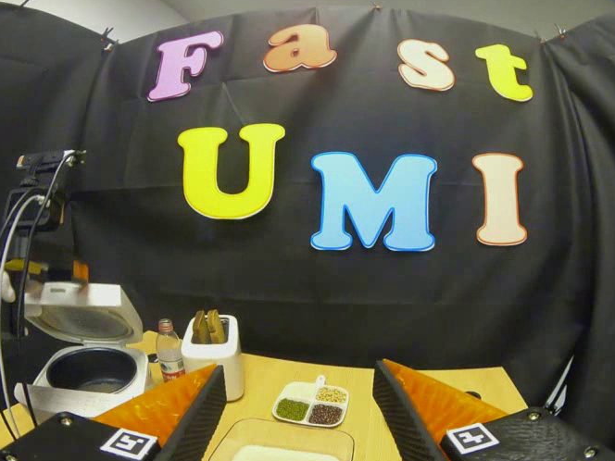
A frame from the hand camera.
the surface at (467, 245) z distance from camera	743 millimetres
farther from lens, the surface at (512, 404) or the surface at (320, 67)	The surface at (320, 67)
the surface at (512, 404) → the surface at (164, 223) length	1111 millimetres
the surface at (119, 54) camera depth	820 millimetres
